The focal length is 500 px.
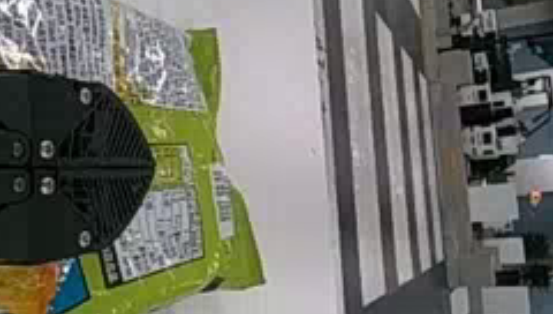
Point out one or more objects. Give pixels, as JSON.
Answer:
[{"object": "green bag", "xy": [164, 132]}]

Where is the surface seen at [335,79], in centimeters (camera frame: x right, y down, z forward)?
(35.7, -46.5, 301.3)

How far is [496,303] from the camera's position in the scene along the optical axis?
390.75 inches

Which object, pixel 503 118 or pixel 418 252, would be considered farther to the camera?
pixel 503 118

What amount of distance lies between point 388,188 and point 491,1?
12.206 metres

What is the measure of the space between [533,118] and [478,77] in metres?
4.656

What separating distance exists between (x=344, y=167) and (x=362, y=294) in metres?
0.782

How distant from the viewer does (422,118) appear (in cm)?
569.8

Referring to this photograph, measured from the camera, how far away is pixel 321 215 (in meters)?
0.532

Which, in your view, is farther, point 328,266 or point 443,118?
point 443,118

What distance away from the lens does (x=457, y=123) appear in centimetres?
740.3

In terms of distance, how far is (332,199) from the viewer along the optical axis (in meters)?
2.704

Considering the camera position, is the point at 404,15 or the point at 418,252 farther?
the point at 404,15

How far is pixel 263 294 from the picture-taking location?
403 mm

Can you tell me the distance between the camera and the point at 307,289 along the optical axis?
47.7 cm

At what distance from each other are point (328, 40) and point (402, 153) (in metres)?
1.817

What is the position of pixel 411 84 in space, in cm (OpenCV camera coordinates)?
(142.7, -76.7, 522.8)

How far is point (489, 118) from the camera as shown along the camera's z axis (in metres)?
8.715
